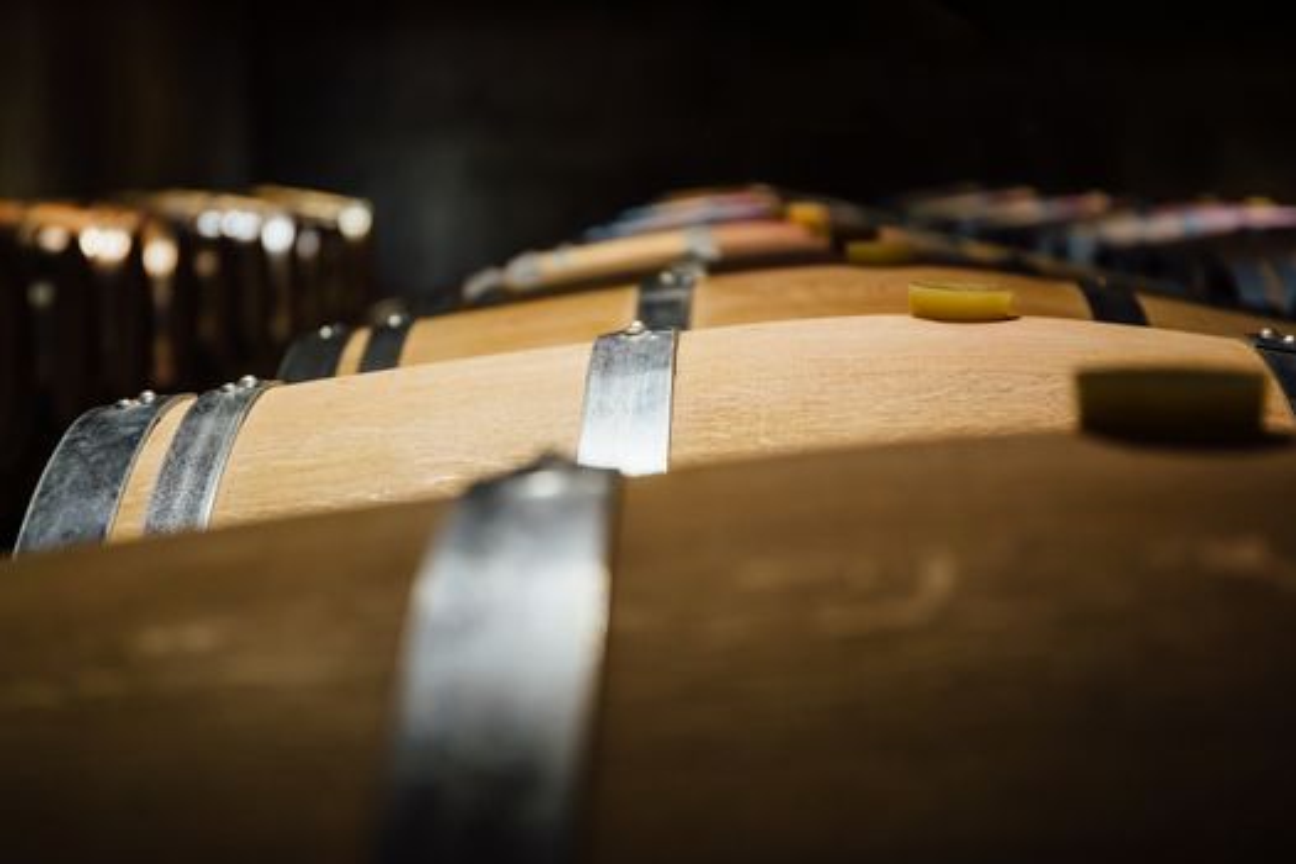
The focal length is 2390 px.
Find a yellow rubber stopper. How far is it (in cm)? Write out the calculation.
Position in the image: (1171, 403)
Edges: (1077, 398), (1262, 408)
Size in pixels = sqrt((1262 - 1077)^2 + (408 - 398)^2) = 185 px
True size ≈ 7.0 cm
Distance from the camera = focal length * true size / size in pixels = 2390 * 7.0 / 185 = 90.4 cm
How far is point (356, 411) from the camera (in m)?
1.276
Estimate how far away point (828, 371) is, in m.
1.233
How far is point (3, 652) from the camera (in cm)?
85.6
